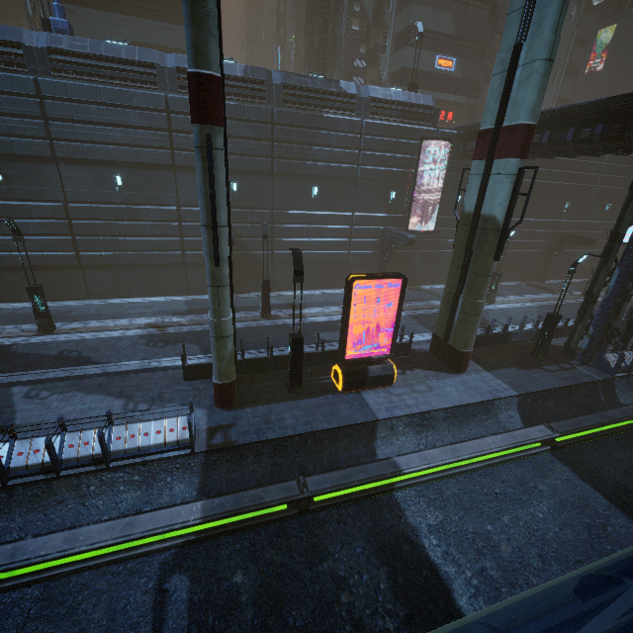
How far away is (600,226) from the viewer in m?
31.5

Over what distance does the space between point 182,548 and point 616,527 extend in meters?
12.6

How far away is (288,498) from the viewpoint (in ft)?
29.5

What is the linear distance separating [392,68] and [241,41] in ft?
229

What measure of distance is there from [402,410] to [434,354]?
16.7 ft

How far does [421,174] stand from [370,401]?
743 inches

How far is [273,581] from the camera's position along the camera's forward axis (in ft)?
25.5

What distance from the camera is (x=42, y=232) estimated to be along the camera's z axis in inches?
723

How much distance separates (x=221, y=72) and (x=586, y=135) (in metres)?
17.5

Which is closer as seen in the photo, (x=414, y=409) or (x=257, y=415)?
(x=257, y=415)

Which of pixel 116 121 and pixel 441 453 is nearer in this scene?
pixel 441 453

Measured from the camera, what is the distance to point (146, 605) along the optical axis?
7.18 meters

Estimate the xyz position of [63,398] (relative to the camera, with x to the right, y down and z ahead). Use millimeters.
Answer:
(-9413, 3039, 11789)

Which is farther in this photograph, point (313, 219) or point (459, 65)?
point (459, 65)

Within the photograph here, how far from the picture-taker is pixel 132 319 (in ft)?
59.8

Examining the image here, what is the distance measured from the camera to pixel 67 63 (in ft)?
54.0

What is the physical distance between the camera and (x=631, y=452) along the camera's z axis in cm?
1243

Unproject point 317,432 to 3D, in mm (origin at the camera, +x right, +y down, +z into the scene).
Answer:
(52, 4065, 11070)

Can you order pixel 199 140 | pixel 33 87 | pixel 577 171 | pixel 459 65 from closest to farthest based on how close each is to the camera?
1. pixel 199 140
2. pixel 33 87
3. pixel 577 171
4. pixel 459 65

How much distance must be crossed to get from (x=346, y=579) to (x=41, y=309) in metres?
18.0

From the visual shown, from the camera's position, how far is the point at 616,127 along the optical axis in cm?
1441

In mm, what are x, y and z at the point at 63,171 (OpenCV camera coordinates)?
(-14172, -8126, 17750)

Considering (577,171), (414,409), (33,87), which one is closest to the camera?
(414,409)
